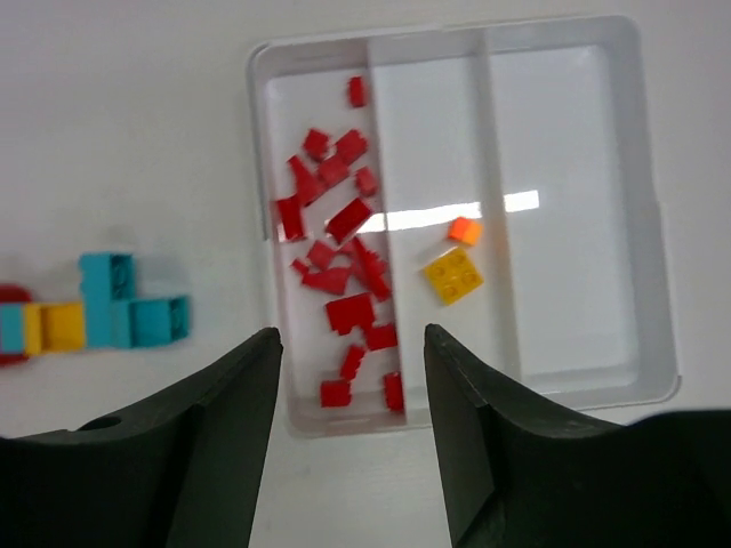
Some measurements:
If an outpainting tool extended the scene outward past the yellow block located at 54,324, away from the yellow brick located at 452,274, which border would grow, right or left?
left

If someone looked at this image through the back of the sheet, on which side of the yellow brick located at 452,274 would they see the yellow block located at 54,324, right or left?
right

